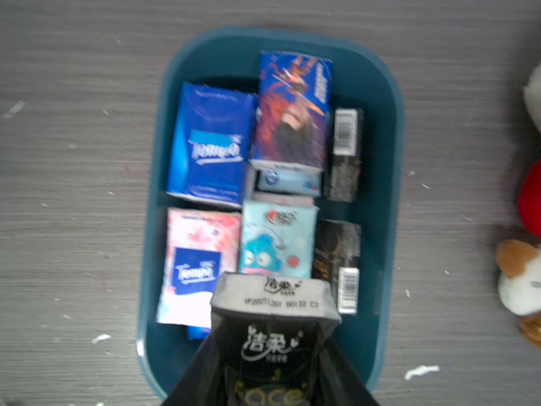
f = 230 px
Q1. What's the spatial distance between the pink-white packet at pixel x=199, y=260 and the blue packet at pixel x=210, y=144 (m)?
A1. Roughly 0.073m.

Q2. Depth order question: does point x=411, y=299 come after the pink-white packet at pixel x=199, y=260 going away from the camera? Reply YES or NO.
A2. YES.

Q3. Give me the direct distance from the blue-and-red printed packet at pixel x=292, y=109 to the light teal packet at pixel x=277, y=238. Answer in m.
A3. Roughly 0.082m.

Q4. How far away from the viewer does the light teal packet at pixel x=277, y=238 sit (m)?
A4. Roughly 0.154m.

